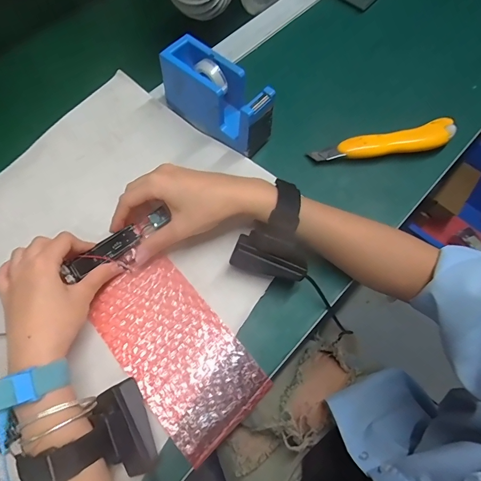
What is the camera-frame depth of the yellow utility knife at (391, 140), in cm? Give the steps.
Edges: (311, 159), (457, 127)
Actual size across the view ≈ 17.7 cm
Apparent size = √((457 - 311)² + (159 - 127)²) = 149 px
Focal length ≈ 350 px
Depth = focal length × actual size / apparent size = 350 × 17.7 / 149 = 41.6 cm
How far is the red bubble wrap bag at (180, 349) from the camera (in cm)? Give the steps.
Edges: (116, 277), (235, 427)
Actual size across the view ≈ 18.0 cm
Apparent size = √((235 - 116)² + (427 - 277)²) = 191 px
Depth = focal length × actual size / apparent size = 350 × 18.0 / 191 = 33.0 cm
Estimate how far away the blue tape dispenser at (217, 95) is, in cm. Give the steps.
Edges: (159, 58), (271, 130)
Actual size across the view ≈ 15.1 cm
Apparent size = √((271 - 159)² + (130 - 58)²) = 133 px
Depth = focal length × actual size / apparent size = 350 × 15.1 / 133 = 39.7 cm
